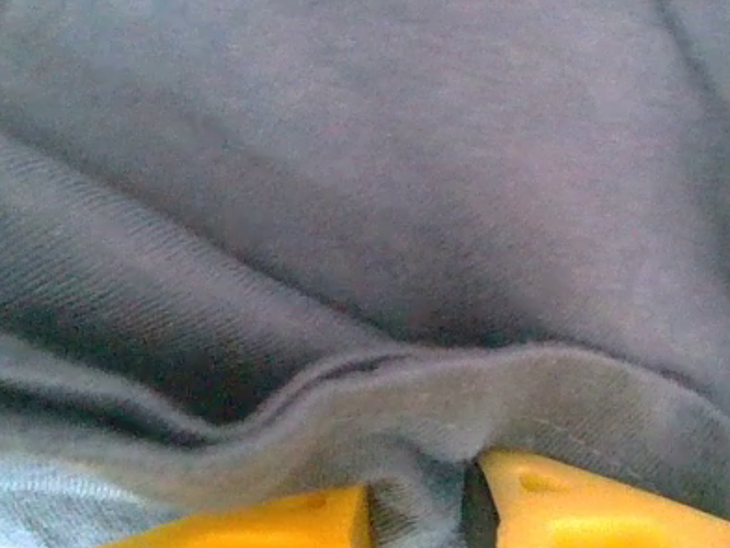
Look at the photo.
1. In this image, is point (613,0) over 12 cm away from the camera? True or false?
false
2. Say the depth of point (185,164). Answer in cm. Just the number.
8.8
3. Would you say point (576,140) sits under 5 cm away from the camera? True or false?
false
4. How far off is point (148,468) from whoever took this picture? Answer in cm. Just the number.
8.4
